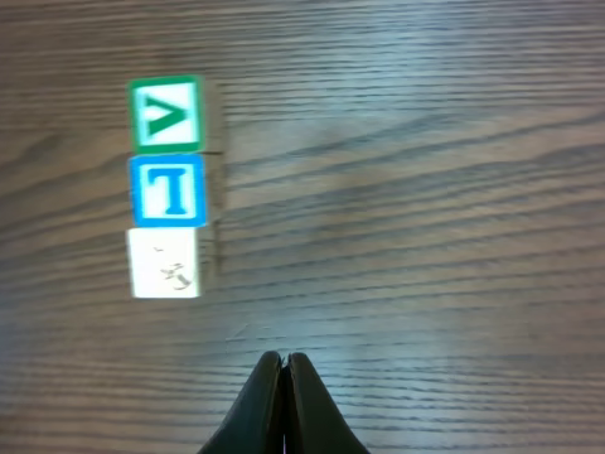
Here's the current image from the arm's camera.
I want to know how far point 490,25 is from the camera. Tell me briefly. The range from the camera to point 490,25 is 17.2 cm.
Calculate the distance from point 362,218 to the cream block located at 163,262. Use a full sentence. The actual distance between point 362,218 and the cream block located at 163,262 is close to 9.0 cm.
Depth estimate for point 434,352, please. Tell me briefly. Point 434,352 is at a depth of 19.8 cm.
